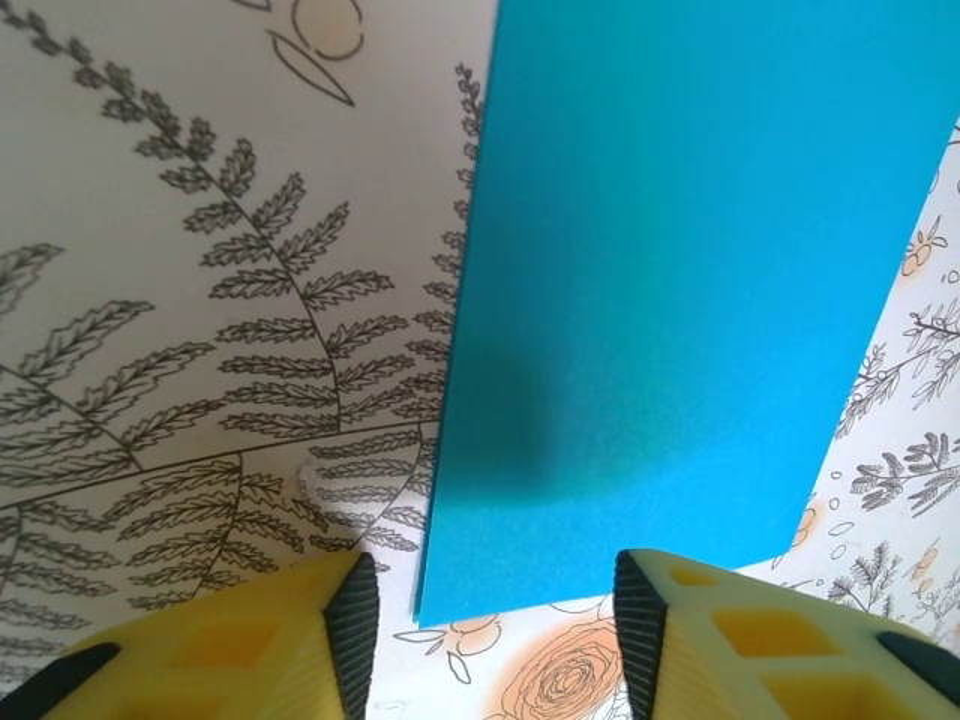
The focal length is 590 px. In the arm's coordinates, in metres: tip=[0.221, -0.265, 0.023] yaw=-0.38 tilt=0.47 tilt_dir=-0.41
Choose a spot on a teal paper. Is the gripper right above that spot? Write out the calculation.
Teal paper: at (705, 173)
Where the gripper would land: (468, 533)
Error right in the picture: about 0.043 m
Error up in the picture: about 0.058 m
Picture right, in the arm's axes = (cos(yaw), sin(yaw)) = (cos(-0.38), sin(-0.38)) = (0.929, -0.371)
Picture up, in the arm's axes = (-sin(yaw), cos(yaw)) = (0.371, 0.929)
Move = error right * picture right + error up * picture up = 0.043 * (0.929, -0.371) + 0.058 * (0.371, 0.929) = (0.061, 0.038) m
Target = tip + move = (0.221, -0.265) + (0.061, 0.038) = (0.282, -0.227) m
Distance to move = sqrt(0.061^2 + 0.038^2) = 0.072 m
Lined up (within 0.02 m)? 0.072 >= 0.02, so no
